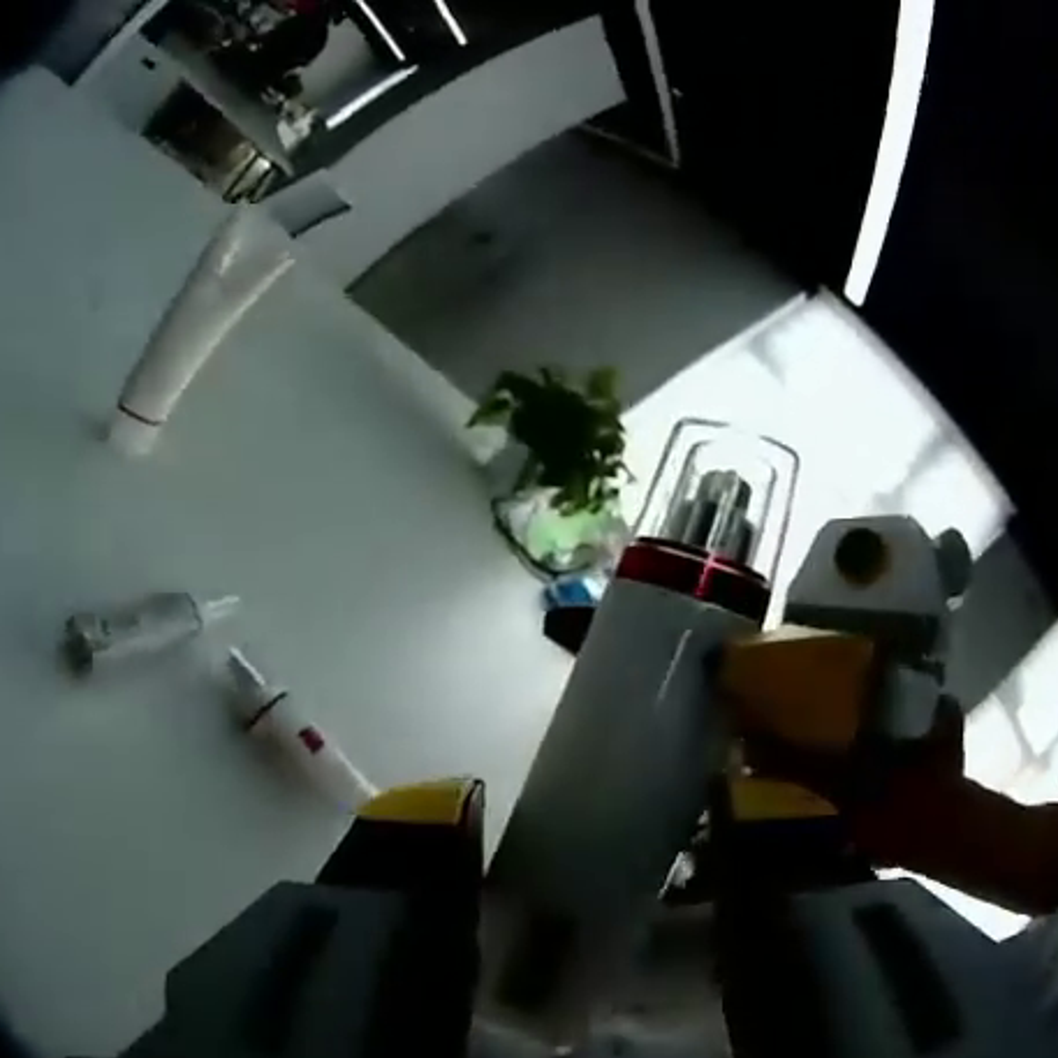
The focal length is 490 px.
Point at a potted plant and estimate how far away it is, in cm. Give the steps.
Location: (563, 468)
Opposite edges: (500, 478), (621, 458)
Apparent span = √((621 - 500)² + (478 - 458)²) = 123 px
True span ≈ 27.4 cm
Distance from the camera = focal length × true span / apparent span = 490 × 27.4 / 123 = 109.2 cm
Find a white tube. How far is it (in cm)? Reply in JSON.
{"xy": [246, 255], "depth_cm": 18.6}
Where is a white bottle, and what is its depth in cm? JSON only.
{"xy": [265, 707], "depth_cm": 20.9}
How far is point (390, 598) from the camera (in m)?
0.442
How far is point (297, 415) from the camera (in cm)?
47.3
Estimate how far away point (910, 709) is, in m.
0.113
